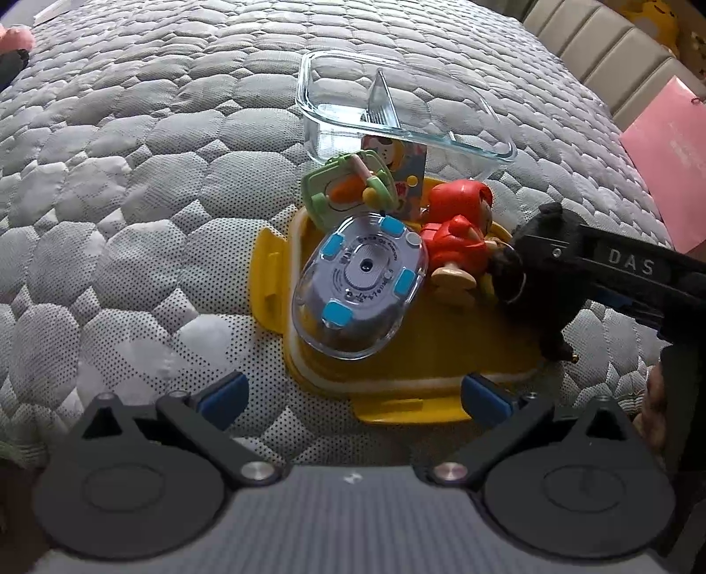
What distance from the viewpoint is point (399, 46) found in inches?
15.73

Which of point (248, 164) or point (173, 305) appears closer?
point (173, 305)

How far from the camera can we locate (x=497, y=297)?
0.676 feet

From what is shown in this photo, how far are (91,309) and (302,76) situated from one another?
23.0cm

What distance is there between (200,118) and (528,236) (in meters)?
0.284

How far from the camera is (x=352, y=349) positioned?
159mm

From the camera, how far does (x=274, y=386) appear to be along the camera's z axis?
0.174 meters

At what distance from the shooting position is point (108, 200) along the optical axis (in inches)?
7.56

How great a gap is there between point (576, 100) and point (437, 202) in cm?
69.5

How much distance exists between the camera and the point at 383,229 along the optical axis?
0.602ft

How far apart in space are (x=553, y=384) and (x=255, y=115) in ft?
1.113

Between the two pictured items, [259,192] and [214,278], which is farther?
[259,192]

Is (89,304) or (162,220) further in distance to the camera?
(162,220)

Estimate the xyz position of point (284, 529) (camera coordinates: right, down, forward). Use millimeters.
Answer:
(-11, 38, 43)

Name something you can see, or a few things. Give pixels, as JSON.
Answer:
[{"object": "beige padded headboard", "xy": [605, 58]}]

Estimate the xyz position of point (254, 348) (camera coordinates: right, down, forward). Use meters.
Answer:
(-0.055, 0.028, 0.176)

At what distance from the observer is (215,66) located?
0.285 m

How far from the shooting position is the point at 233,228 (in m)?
0.203
